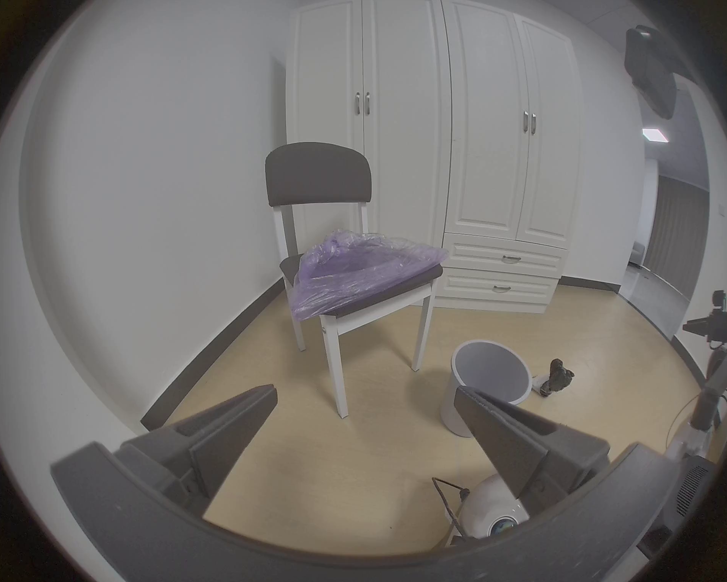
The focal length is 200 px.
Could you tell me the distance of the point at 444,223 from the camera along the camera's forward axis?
0.900m

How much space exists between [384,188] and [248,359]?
1.003 metres

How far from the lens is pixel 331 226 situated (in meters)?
1.000

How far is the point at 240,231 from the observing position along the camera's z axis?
88.3 cm

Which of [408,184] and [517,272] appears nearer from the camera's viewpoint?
[408,184]

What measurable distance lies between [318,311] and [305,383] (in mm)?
501

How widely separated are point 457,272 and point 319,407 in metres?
0.919

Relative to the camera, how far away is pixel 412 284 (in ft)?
1.523

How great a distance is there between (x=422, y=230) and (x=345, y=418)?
2.865 ft

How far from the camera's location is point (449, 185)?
81.1cm

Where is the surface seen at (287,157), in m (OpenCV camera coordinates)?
(-0.235, -0.409, 0.512)

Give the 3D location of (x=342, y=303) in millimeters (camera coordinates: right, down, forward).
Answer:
(-36, 22, 341)

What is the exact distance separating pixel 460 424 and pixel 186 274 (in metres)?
1.074

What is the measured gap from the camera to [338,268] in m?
0.447

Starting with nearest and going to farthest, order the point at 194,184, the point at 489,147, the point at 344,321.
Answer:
the point at 344,321 → the point at 194,184 → the point at 489,147

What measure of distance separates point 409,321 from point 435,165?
0.781 meters

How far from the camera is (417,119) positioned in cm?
69.0

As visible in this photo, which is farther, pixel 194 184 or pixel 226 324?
pixel 226 324

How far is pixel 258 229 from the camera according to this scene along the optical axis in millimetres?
1021

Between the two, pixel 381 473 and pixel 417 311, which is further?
pixel 417 311

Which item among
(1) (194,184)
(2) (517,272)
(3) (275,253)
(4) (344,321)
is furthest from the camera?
(3) (275,253)

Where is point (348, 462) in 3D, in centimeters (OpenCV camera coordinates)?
(-4.2, 47.5, 43.8)

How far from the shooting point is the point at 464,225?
0.884 metres
